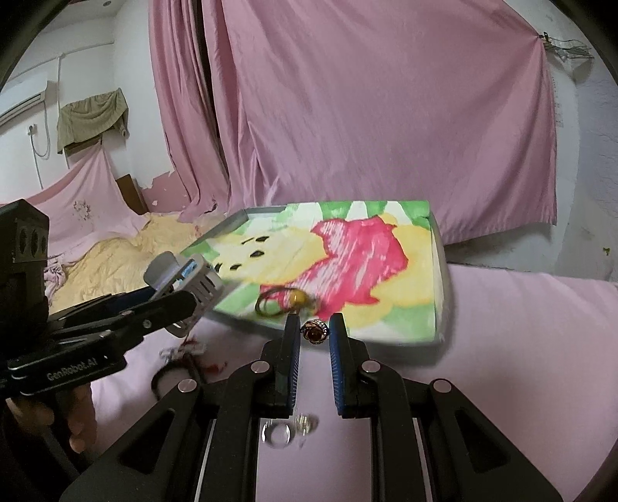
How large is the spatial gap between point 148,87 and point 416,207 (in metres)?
2.136

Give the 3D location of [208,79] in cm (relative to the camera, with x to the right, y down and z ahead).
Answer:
(-60.8, -107.3, 100.8)

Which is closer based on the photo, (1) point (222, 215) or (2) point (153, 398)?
(2) point (153, 398)

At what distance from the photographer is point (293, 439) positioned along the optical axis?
13.1 cm

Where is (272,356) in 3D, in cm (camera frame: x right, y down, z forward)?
(-1.5, 3.7, 8.6)

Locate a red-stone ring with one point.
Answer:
(314,331)

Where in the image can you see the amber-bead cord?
(287,301)

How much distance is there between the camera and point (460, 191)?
0.771 metres

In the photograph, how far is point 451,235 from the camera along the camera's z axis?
856 millimetres

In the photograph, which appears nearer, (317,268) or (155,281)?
(155,281)

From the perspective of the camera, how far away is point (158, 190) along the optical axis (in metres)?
1.844

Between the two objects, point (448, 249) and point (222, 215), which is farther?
point (222, 215)

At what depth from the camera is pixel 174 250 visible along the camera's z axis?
122.8 centimetres

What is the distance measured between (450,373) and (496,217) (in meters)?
0.937

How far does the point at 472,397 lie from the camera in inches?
4.91

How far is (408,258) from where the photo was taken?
27.5cm

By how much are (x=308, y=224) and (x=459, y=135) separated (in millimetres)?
763

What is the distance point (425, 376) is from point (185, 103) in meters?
1.624

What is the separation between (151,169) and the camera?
171.2 cm
